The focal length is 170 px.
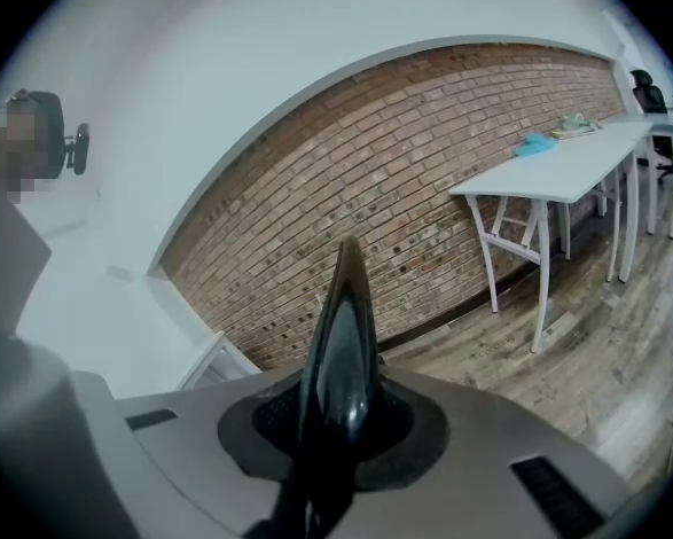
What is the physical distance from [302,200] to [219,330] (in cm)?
118.8

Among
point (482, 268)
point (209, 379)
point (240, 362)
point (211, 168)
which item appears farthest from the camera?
point (209, 379)

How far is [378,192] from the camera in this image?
74.4 cm

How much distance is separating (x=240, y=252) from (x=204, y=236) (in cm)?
27.2

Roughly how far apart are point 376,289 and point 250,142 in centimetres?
96.7

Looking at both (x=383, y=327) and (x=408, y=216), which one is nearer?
(x=408, y=216)

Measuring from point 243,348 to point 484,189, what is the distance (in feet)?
5.709

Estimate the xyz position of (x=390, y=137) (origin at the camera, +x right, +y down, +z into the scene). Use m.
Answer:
(0.238, -0.592, 0.649)

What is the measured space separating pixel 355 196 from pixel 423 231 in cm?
36.7

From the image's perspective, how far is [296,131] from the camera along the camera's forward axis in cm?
67.2

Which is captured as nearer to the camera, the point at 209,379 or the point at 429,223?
the point at 429,223

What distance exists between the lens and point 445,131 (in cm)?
60.3

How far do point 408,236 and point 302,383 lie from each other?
84.5cm

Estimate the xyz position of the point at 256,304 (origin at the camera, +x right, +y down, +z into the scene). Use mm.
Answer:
(-515, 222, 1034)

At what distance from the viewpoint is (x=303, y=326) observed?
106.2 cm

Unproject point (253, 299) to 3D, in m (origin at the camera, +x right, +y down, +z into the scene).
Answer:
(-0.525, 0.190, 1.024)

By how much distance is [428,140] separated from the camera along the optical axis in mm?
632

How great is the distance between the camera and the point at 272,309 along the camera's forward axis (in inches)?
40.70

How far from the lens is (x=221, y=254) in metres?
0.929

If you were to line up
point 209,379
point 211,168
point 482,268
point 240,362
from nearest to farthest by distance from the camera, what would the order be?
point 211,168 → point 482,268 → point 240,362 → point 209,379

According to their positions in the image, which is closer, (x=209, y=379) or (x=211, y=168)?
(x=211, y=168)

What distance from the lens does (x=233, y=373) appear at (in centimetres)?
118.7

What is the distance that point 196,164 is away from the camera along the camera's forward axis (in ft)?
2.008
